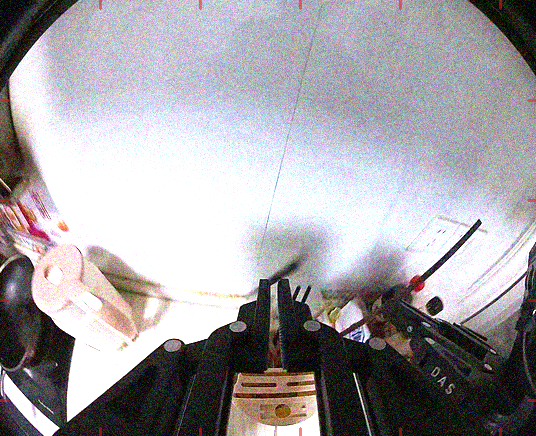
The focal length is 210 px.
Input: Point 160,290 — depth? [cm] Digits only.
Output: 42
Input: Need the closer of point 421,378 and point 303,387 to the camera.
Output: point 421,378
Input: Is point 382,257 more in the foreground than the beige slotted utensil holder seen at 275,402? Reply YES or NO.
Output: NO
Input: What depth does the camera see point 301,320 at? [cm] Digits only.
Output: 8
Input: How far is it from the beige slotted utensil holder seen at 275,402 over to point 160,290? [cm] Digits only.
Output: 36
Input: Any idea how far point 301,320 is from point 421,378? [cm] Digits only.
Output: 6
